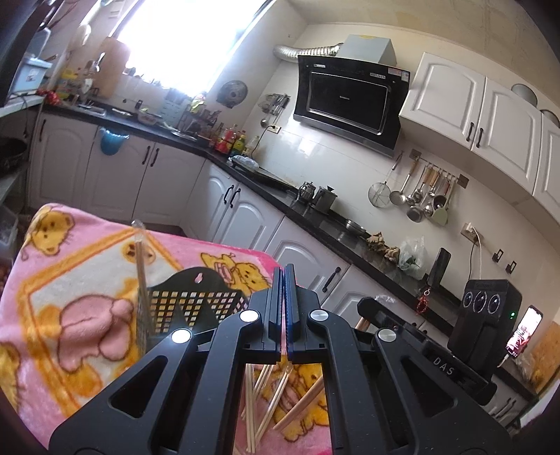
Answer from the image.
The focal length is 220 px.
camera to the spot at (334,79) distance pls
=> 1234 mm
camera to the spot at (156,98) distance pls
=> 1358 mm
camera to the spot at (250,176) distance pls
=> 1239 mm
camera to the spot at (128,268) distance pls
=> 377 mm
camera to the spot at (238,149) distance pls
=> 1858 mm
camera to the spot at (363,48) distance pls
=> 1055 mm
